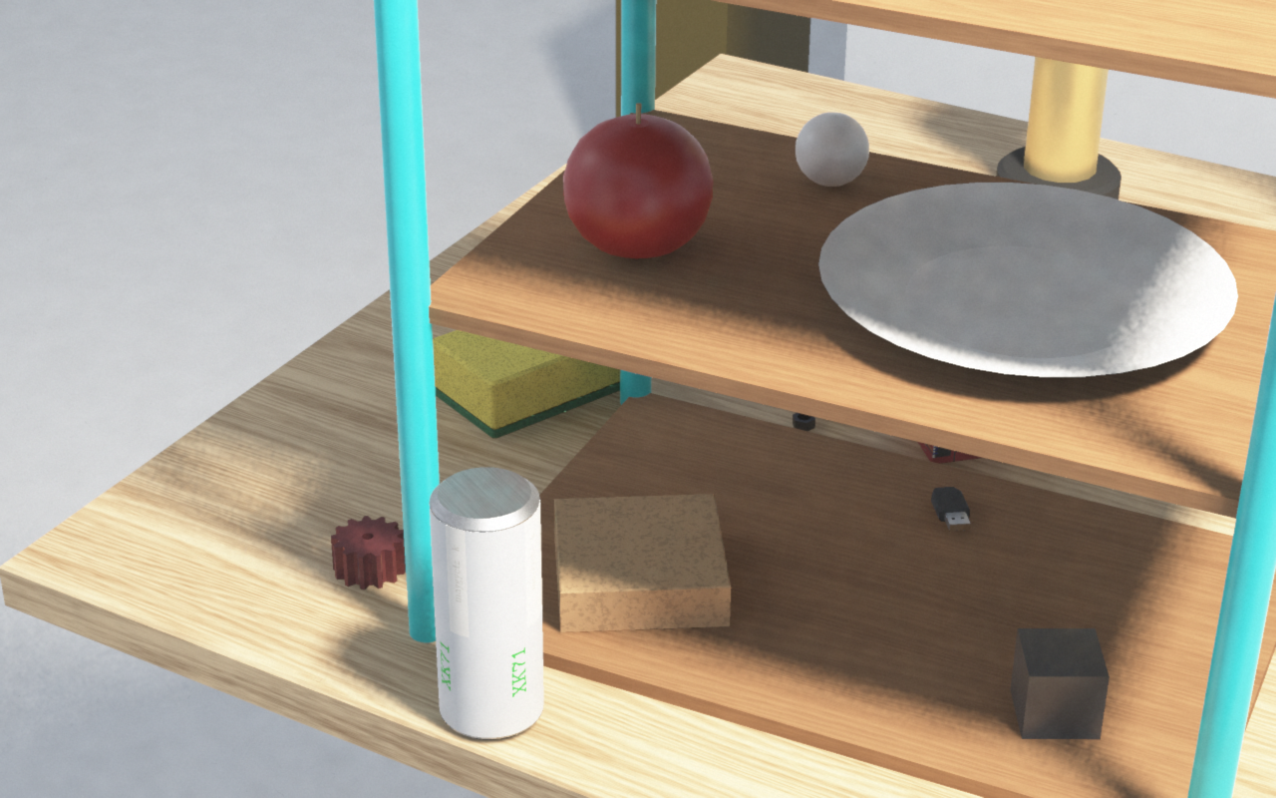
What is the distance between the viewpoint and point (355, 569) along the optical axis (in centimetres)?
123.3

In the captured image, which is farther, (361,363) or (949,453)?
(361,363)

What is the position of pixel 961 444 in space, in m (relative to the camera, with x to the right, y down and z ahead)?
(0.144, 0.020, 1.000)

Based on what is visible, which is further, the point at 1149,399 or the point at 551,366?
the point at 551,366

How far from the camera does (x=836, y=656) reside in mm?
1171

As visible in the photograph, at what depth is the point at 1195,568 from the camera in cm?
124.2

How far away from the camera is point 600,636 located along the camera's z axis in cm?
118.4

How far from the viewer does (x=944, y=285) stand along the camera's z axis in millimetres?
1109

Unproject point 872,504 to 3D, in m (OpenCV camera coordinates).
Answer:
(0.135, 0.061, 1.294)

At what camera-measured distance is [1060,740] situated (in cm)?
111.4

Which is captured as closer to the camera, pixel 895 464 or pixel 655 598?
pixel 655 598

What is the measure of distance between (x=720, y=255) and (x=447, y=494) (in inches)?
7.54

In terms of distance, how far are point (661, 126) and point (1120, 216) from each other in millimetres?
242

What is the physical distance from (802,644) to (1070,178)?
1.826 ft

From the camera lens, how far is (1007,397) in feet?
3.364

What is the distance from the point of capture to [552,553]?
4.100ft
